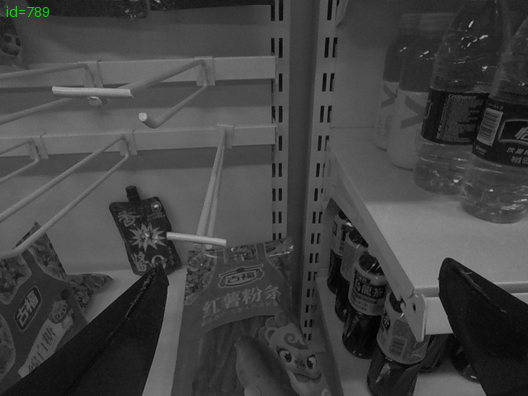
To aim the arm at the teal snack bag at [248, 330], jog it 4.0 cm to the left and 30.6 cm down.
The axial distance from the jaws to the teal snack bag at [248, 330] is 22.6 cm.
